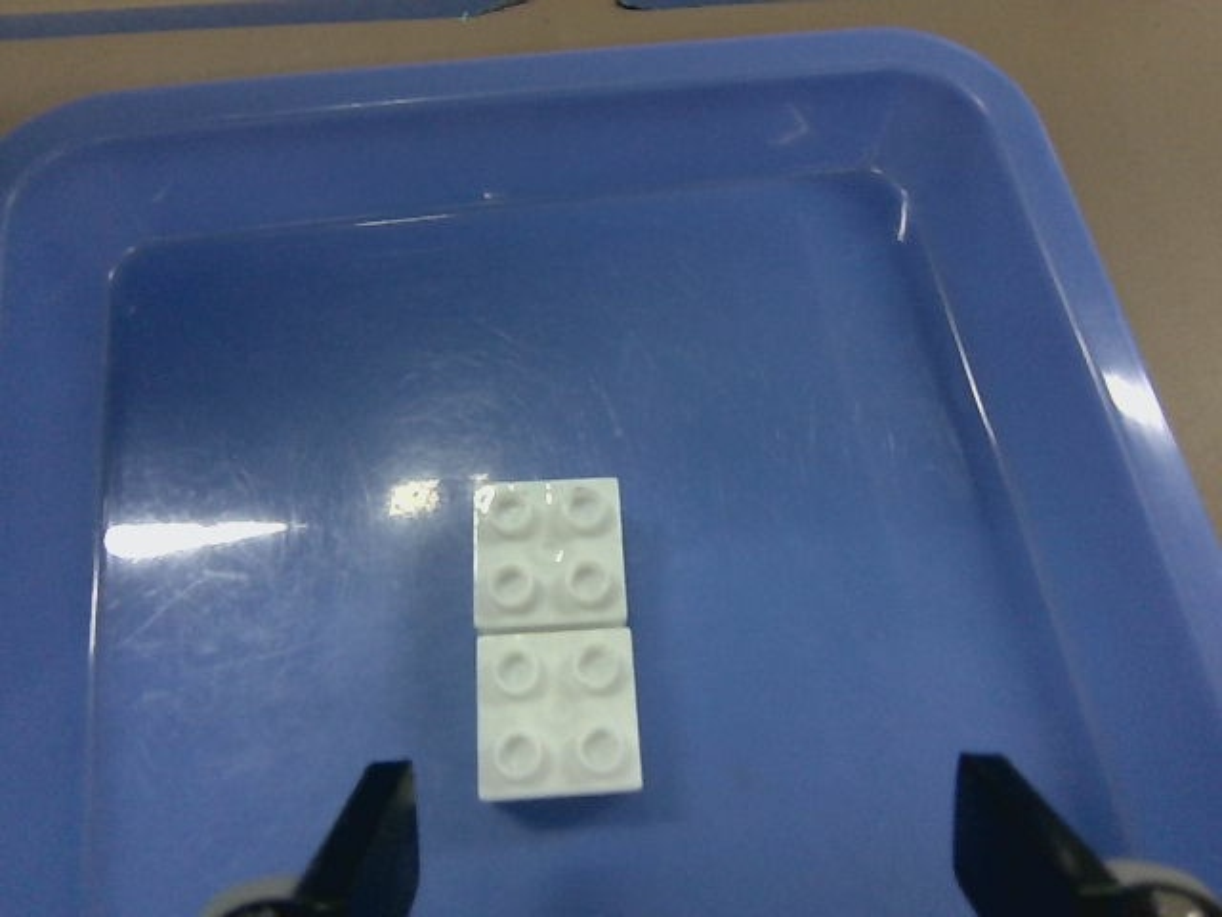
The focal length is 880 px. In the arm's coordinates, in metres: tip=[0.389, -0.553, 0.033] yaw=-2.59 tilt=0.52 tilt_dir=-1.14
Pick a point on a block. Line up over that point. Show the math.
Block: pixel (558, 692)
Going straight down, the gripper lands at: (662, 795)
Offset right in the image ≈ -0.023 m
Offset up in the image ≈ 0.019 m
Image right, in the arm's axes = (cos(yaw), sin(yaw)) = (cos(-2.59), sin(-2.59)) = (-0.852, -0.524)
Image up, in the arm's axes = (-sin(yaw), cos(yaw)) = (0.524, -0.852)
Move = offset right * image right + offset up * image up = -0.023 * (-0.852, -0.524) + 0.019 * (0.524, -0.852) = (0.030, -0.004) m
Goal = tip + move = (0.389, -0.553) + (0.030, -0.004) = (0.419, -0.557) m
Length of the move = sqrt(0.030^2 + (-0.004)^2) = 0.030 m
Lined up already (within 0.02 m)? 0.030 >= 0.02, so no
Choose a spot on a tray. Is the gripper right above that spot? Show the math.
Tray: pixel (770, 281)
Going straight down, the gripper lands at: (662, 795)
Offset right in the image ≈ 0.035 m
Offset up in the image ≈ 0.129 m
Image right, in the arm's axes = (cos(yaw), sin(yaw)) = (cos(-2.59), sin(-2.59)) = (-0.852, -0.524)
Image up, in the arm's axes = (-sin(yaw), cos(yaw)) = (0.524, -0.852)
Move = offset right * image right + offset up * image up = 0.035 * (-0.852, -0.524) + 0.129 * (0.524, -0.852) = (0.038, -0.128) m
Goal = tip + move = (0.389, -0.553) + (0.038, -0.128) = (0.427, -0.681) m
Length of the move = sqrt(0.038^2 + (-0.128)^2) = 0.134 m
Lined up (within 0.02 m)? 0.134 >= 0.02, so no
